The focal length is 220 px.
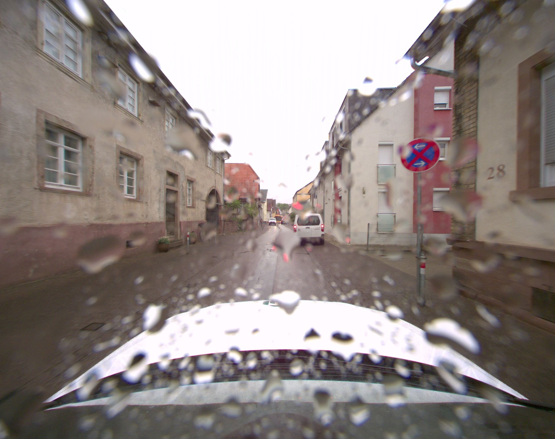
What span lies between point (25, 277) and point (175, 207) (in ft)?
22.3

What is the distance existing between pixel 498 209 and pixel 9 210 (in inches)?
348

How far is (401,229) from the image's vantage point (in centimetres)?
1266

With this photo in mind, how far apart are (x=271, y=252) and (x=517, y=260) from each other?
7.55m

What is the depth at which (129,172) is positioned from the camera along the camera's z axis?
8037 mm

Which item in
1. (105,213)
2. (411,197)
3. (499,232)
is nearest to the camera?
(499,232)

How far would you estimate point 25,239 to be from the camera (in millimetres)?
4345

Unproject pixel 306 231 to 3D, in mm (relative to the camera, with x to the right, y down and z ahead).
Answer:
(1602, 651, 11952)

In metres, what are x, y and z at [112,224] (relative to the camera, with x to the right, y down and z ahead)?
(-5.02, 0.14, 6.55)

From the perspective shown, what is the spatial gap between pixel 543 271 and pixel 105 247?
30.6ft

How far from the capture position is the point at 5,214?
4089 millimetres

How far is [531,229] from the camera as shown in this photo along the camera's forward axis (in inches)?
123

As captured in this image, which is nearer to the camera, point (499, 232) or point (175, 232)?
point (499, 232)

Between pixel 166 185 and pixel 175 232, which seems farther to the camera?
pixel 175 232

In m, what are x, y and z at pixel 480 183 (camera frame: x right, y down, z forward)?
(3.67, -0.64, 3.90)

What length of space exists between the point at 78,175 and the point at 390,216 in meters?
13.9

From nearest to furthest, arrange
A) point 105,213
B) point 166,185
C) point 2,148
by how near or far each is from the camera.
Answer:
point 2,148 < point 105,213 < point 166,185

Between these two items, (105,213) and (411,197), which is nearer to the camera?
(105,213)

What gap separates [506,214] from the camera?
11.3 ft

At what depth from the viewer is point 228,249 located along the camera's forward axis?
10.2 m

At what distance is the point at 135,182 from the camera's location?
8.01m

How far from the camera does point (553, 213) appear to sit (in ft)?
9.41

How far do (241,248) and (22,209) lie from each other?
734 centimetres
